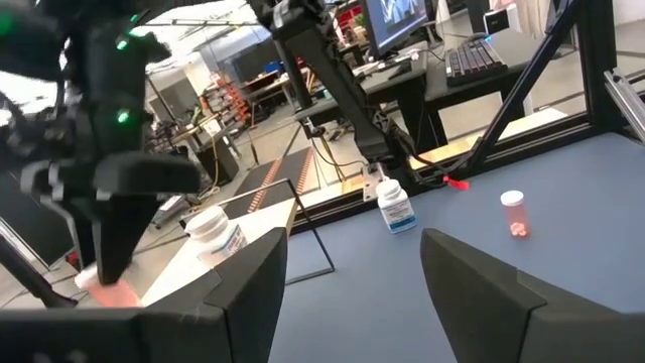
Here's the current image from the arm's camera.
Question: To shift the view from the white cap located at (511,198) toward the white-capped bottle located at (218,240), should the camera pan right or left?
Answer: Left

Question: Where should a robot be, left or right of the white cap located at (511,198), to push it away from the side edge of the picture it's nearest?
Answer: Right

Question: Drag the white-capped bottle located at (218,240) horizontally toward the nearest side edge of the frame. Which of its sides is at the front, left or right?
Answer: Left

